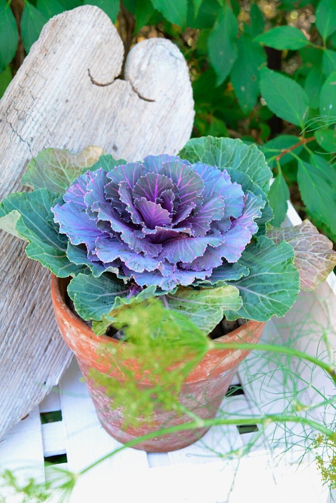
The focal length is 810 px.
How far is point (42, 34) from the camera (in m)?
0.914
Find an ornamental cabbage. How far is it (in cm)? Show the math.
Pixel: (160, 219)
Edges: (54, 215), (256, 224)
Size in pixels = sqrt((256 - 54)^2 + (224 - 215)^2) = 202 px
Physical size: about 19.4 cm
Depth = focal length * physical size / size in pixels = 810 * 19.4 / 202 = 77.8 cm
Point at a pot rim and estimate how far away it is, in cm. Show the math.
Pixel: (109, 339)
Edges: (54, 303), (264, 323)
Size in pixels = sqrt((264 - 54)^2 + (323 - 303)^2) = 211 px
Physical size: about 19.9 cm
Depth = focal length * physical size / size in pixels = 810 * 19.9 / 211 = 76.4 cm
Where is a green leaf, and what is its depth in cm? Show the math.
Pixel: (230, 157)
Edges: (185, 143), (271, 171)
Size in pixels = sqrt((271 - 185)^2 + (171 - 143)^2) = 90 px
Physical size: about 9.8 cm
Depth = focal length * physical size / size in pixels = 810 * 9.8 / 90 = 88.2 cm
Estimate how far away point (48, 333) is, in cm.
89.2
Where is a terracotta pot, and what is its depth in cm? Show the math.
Pixel: (191, 393)
Edges: (66, 343), (221, 398)
Size in pixels = sqrt((221 - 66)^2 + (398 - 343)^2) = 164 px
Physical size: about 15.9 cm
Depth = focal length * physical size / size in pixels = 810 * 15.9 / 164 = 78.5 cm
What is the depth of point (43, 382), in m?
0.888
